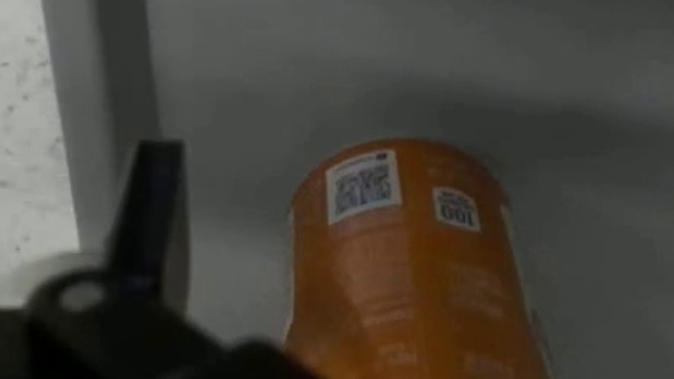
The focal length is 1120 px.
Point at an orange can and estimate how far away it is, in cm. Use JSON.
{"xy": [412, 267], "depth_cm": 23.1}
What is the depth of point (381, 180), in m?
0.26
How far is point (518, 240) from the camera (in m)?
0.29
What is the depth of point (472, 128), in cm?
27.3
